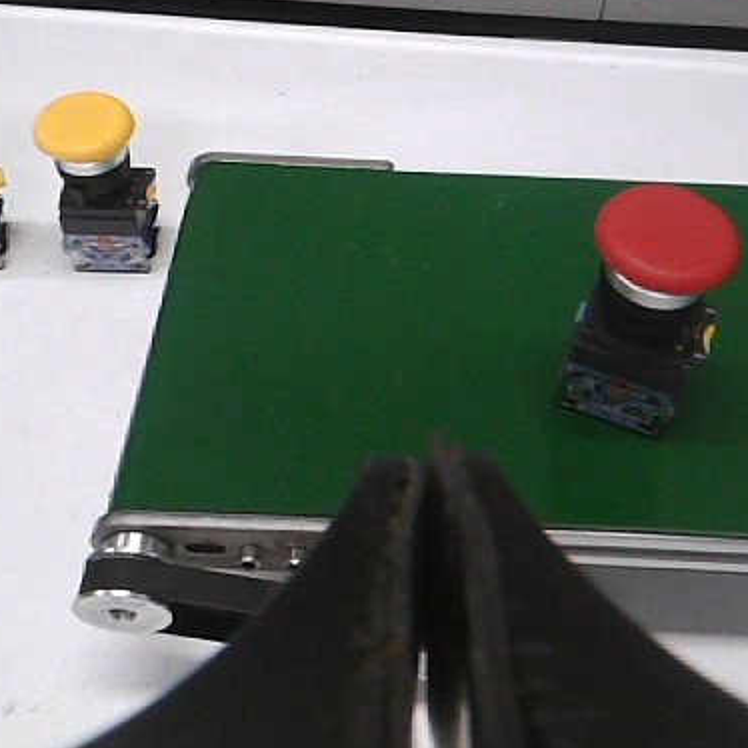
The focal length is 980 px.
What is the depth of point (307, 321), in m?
0.337
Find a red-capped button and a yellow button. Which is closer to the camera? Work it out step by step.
Red-capped button: at (669, 239), depth ≈ 26.6 cm
Yellow button: at (87, 127), depth ≈ 38.3 cm
Compare the depths: 26.6 < 38.3
Closer to the camera: red-capped button
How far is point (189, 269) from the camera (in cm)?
35.0
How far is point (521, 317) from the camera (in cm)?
34.1
